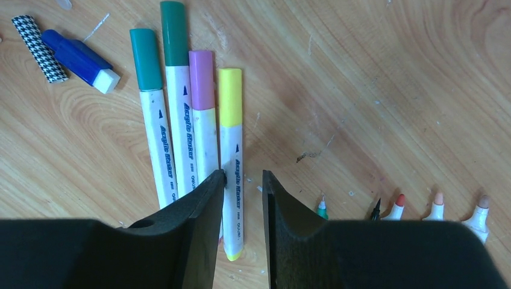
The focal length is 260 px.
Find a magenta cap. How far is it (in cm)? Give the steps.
Location: (201, 56)
Edge pixels: (200, 51), (203, 109)
Size in the image = sqrt((203 - 200)^2 + (109 - 51)^2) = 58 px
Actual size ≈ 3.0 cm
Depth = focal length * actual size / size in the image = 260 * 3.0 / 58 = 13.4 cm
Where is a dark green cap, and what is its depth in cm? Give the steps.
Location: (175, 28)
Edge pixels: (163, 34), (187, 32)
Size in the image = sqrt((187 - 163)^2 + (34 - 32)^2) = 24 px
Actual size ≈ 1.2 cm
Depth = focal length * actual size / size in the image = 260 * 1.2 / 24 = 13.0 cm
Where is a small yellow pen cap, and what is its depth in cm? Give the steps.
Location: (229, 74)
Edge pixels: (230, 68), (230, 126)
Size in the image = 126 - 68 = 58 px
Actual size ≈ 3.1 cm
Depth = focal length * actual size / size in the image = 260 * 3.1 / 58 = 13.9 cm
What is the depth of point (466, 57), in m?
0.128
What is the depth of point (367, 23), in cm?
12.7
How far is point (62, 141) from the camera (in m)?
0.165
